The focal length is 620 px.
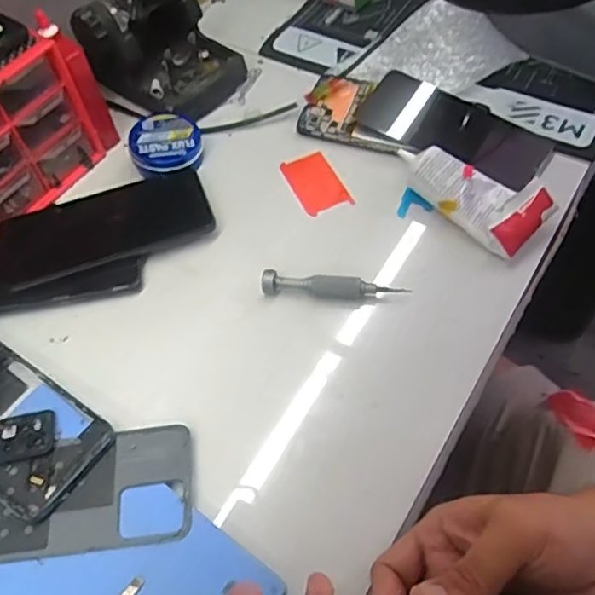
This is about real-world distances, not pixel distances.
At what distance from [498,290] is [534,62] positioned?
25.7 cm

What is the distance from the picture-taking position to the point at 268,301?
46.8 cm

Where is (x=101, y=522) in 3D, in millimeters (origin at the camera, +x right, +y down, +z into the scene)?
(-120, 138, 380)

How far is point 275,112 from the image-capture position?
573 mm

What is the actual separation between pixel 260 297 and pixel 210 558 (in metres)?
0.188

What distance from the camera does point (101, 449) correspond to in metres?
0.401

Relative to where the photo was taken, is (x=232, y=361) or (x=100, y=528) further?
(x=232, y=361)

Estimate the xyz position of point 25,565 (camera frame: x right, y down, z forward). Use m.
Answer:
(-0.162, 0.160, 0.370)

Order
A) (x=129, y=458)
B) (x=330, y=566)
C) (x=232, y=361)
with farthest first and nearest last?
1. (x=232, y=361)
2. (x=129, y=458)
3. (x=330, y=566)

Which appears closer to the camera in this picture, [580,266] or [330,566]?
[330,566]

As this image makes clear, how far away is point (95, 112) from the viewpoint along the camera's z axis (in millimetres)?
543

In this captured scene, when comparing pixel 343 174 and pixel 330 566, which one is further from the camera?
pixel 343 174

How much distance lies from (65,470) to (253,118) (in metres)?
0.346

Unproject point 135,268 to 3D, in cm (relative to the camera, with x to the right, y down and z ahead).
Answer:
(-12.7, -2.3, 48.6)

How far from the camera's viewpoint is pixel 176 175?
53.0cm

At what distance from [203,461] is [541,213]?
0.996ft

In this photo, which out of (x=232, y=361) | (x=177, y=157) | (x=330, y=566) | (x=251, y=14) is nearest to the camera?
(x=330, y=566)

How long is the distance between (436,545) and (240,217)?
29.2 centimetres

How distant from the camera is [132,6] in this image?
0.543m

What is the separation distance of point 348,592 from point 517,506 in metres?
0.111

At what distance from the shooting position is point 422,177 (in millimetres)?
489

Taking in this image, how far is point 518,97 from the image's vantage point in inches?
21.87

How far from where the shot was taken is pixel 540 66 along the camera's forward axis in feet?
1.889
